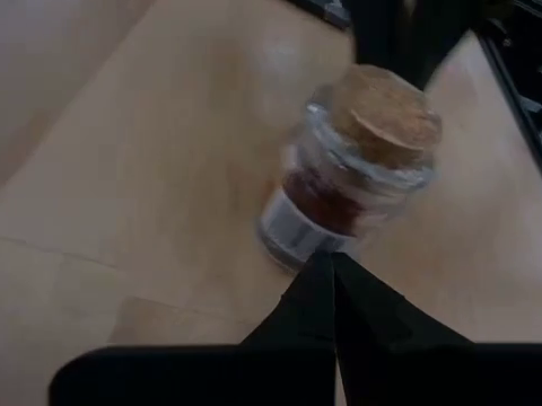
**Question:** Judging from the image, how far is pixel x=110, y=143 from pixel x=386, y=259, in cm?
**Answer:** 10.4 centimeters

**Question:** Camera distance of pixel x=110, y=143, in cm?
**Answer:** 12.5 centimeters

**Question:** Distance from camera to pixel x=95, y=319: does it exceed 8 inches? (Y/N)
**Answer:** N

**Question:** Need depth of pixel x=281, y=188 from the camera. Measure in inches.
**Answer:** 4.3 inches

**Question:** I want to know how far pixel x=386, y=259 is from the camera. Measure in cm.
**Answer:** 13.2 centimeters

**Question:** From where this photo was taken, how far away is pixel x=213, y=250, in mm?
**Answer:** 113 millimeters

